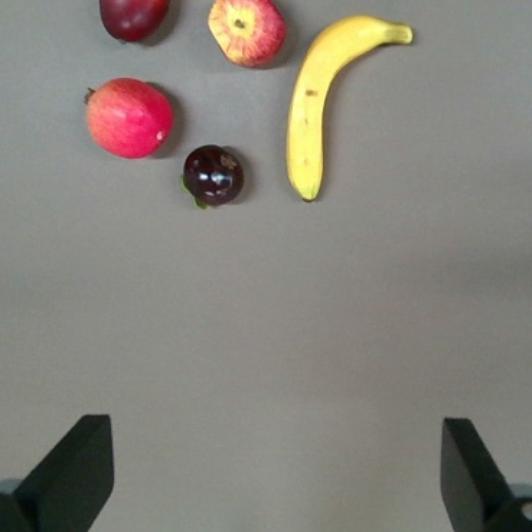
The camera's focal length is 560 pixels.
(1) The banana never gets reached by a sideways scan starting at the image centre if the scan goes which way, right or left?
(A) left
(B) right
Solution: (A)
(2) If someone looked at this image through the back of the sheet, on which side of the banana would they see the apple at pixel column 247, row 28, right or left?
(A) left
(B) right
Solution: (B)
